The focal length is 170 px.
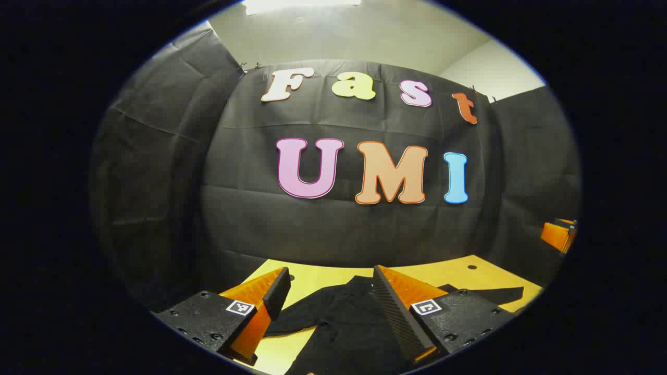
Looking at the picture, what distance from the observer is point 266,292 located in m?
0.08

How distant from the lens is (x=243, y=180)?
0.68m

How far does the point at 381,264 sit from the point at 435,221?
0.34 m

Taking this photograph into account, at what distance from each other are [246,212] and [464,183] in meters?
1.08

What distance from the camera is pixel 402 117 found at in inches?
27.10

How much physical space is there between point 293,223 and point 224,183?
0.41 m

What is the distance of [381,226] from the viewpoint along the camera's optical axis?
2.192ft

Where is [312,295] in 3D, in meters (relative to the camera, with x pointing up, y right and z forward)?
(-0.361, -0.061, 0.400)

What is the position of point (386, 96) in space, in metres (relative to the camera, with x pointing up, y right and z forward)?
(0.549, 0.275, 0.693)

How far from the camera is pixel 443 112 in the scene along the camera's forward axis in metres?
0.69

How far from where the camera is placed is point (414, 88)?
0.69m

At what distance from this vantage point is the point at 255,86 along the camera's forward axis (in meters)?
0.72

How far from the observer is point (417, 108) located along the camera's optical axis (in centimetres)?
69.0

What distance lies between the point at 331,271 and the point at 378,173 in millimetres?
502

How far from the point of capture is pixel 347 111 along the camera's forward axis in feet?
2.28

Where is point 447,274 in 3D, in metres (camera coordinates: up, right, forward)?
(-0.405, 0.481, 0.481)

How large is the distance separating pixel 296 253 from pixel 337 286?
0.27 m

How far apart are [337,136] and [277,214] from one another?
46.6cm
